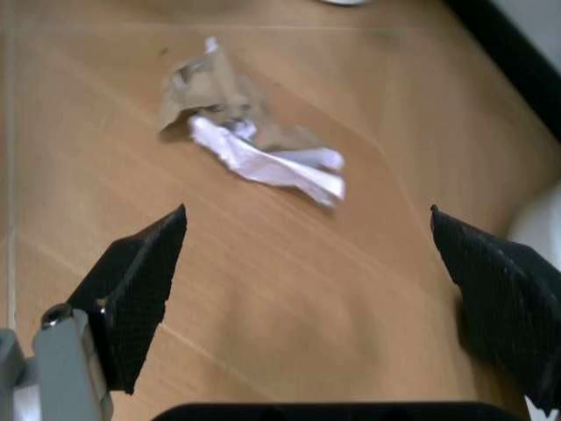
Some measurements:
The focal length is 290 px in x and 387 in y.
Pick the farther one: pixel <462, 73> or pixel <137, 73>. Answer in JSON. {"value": "pixel <462, 73>"}
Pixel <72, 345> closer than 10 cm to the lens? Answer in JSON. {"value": true}
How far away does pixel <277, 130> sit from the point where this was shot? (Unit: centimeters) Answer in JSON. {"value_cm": 35.8}
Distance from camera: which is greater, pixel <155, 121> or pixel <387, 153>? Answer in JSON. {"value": "pixel <387, 153>"}
